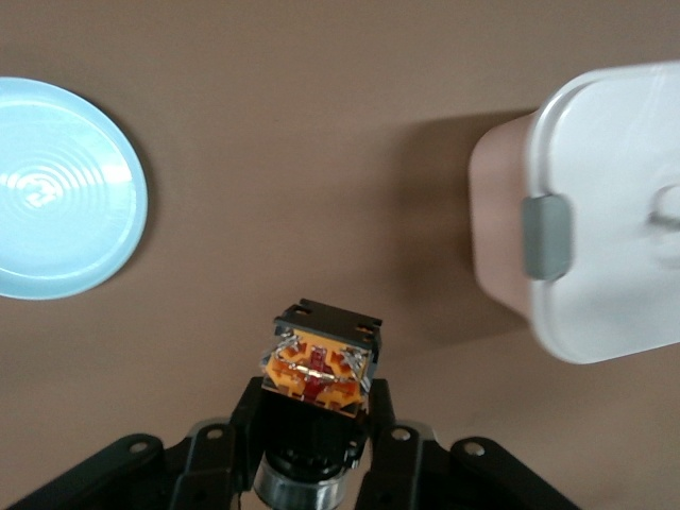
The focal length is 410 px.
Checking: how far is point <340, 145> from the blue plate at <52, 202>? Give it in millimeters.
around 270 mm
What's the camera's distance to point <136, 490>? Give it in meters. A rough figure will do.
around 0.10 m
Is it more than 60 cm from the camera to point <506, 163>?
no
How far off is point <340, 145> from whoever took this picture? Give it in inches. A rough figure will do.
around 16 in
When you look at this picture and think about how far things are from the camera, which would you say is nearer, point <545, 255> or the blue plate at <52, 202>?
point <545, 255>
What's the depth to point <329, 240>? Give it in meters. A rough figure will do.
around 0.43 m
